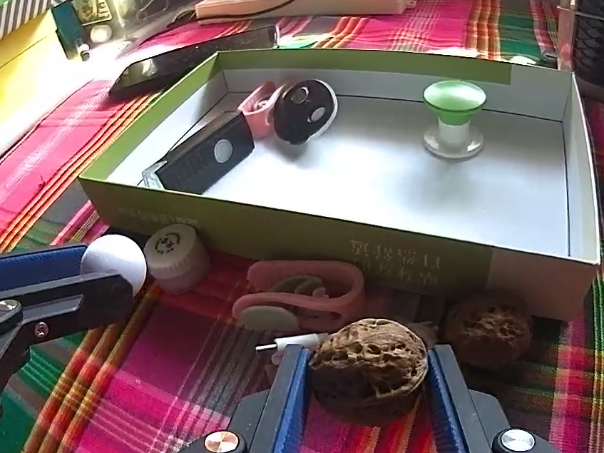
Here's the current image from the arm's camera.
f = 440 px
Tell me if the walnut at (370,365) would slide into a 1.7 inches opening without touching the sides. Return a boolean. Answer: true
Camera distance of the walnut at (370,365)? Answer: I'd estimate 10.3 centimeters.
